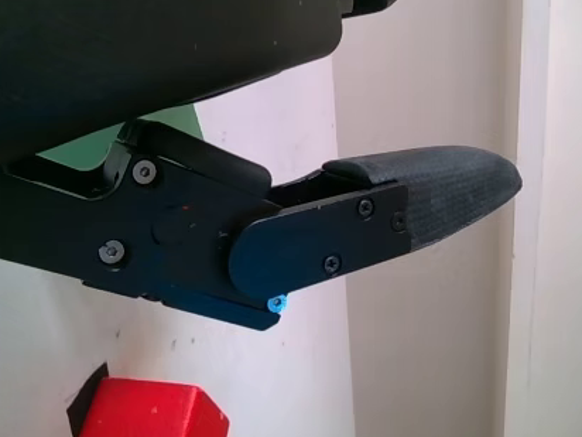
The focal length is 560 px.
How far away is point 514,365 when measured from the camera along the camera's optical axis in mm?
669

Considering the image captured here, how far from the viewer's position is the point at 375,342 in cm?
73.6

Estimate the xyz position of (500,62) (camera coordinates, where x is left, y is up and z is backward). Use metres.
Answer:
(-0.225, 0.167, -0.580)

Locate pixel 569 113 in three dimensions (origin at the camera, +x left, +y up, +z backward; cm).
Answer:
(-30.1, 11.3, -58.5)

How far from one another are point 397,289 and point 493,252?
12.4 cm

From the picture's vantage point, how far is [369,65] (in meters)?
0.60

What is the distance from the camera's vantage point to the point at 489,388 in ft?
2.41

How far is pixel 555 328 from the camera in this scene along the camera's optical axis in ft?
2.26

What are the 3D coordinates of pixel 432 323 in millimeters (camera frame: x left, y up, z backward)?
(-179, -131, -710)

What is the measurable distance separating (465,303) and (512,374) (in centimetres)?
9.6

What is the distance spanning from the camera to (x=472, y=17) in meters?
0.57

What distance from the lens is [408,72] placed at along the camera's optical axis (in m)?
0.60

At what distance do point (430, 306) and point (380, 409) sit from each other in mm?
176

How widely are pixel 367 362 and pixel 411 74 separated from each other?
38.1cm

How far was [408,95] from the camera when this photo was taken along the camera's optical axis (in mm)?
609

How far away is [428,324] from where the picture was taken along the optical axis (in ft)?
2.33

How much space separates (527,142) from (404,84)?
0.471ft

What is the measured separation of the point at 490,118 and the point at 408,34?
0.426 ft
